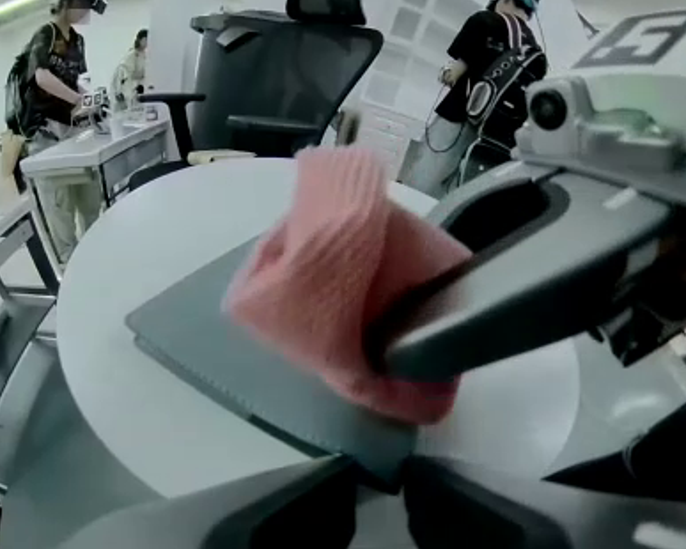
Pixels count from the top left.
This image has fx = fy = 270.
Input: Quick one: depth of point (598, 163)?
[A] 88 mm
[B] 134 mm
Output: A
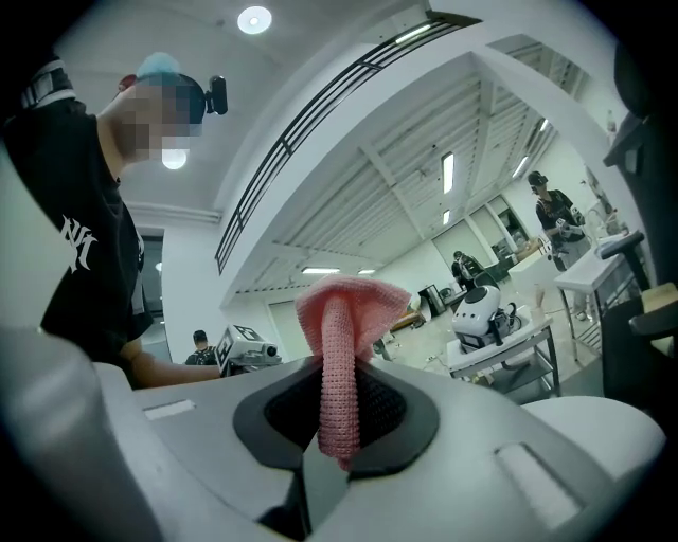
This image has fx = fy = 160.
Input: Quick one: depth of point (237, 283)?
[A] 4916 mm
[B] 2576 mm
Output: B
